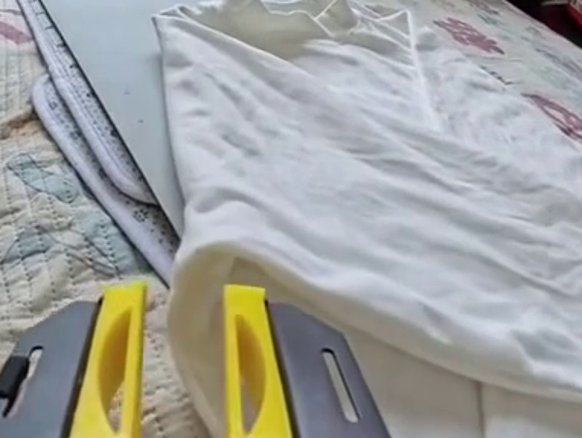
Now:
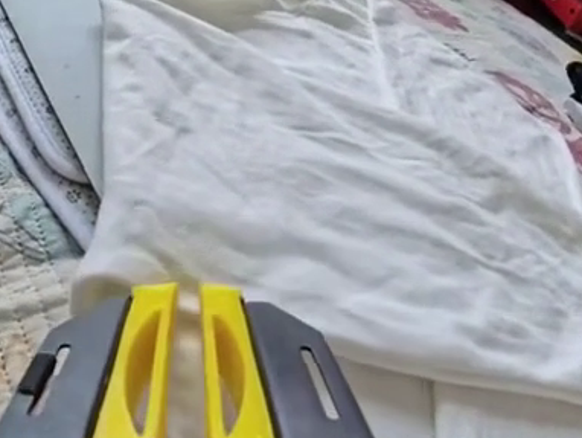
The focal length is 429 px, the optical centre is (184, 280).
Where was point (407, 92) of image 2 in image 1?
[450, 117]
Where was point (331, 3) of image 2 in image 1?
[374, 31]
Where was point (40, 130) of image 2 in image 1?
[105, 152]
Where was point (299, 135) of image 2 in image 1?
[355, 158]
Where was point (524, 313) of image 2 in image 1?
[569, 327]
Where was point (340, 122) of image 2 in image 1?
[396, 143]
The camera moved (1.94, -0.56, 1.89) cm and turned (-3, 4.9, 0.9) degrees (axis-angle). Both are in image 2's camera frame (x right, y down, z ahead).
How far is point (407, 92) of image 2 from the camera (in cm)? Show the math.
In image 1: (450, 117)
Lens distortion: too large to triangulate
Estimated depth: about 41.8 cm
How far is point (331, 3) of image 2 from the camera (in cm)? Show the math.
In image 1: (374, 31)
Lens distortion: too large to triangulate
Estimated depth: about 52.2 cm
